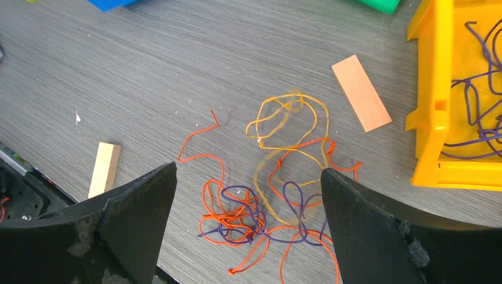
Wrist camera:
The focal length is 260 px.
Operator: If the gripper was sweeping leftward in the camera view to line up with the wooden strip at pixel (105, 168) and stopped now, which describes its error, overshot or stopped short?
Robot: stopped short
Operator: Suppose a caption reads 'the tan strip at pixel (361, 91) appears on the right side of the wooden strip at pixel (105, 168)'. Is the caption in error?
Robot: no
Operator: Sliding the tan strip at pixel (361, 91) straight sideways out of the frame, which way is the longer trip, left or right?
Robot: left
